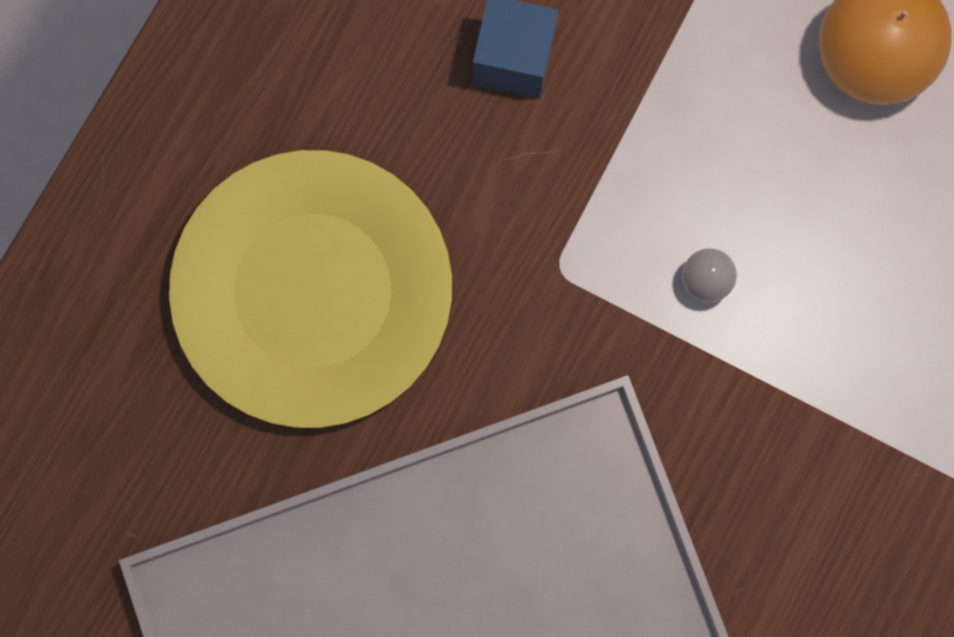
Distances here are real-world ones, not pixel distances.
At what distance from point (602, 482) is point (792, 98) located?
0.255 meters

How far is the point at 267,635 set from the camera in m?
0.934

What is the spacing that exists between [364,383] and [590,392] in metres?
0.129

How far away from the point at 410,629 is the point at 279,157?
279 millimetres

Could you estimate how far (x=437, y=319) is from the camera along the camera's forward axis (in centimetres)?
95.5

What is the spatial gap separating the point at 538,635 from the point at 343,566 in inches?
4.54

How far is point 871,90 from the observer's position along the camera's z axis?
94.9 centimetres

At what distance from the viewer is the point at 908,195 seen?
98.4 cm

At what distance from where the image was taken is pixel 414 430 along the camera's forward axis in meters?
0.958

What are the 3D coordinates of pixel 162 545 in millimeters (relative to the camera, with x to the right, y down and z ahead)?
(-175, 126, 933)

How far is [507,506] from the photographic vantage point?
948 mm

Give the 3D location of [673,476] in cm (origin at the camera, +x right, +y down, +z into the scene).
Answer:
(11.2, 9.0, 95.5)

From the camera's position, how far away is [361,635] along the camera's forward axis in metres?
0.935

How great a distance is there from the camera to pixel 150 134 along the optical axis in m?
0.986
